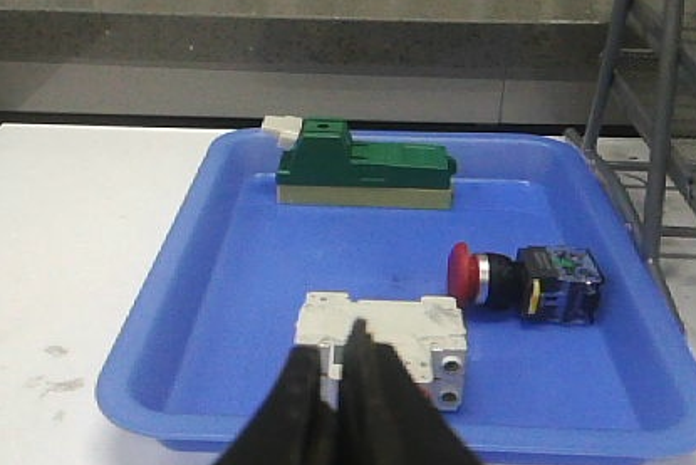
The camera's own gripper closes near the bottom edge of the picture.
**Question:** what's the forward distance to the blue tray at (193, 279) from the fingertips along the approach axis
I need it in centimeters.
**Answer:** 31.2 cm

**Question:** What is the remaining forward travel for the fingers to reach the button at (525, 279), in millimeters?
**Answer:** 292 mm

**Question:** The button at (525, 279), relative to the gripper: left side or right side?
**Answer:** right

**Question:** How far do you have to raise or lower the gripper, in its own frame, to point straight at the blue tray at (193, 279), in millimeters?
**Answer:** down: 115 mm

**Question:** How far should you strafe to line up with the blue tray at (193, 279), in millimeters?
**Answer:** left: 77 mm

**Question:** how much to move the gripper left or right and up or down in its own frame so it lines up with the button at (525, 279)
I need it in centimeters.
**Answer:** right: 9.8 cm, then down: 10.7 cm

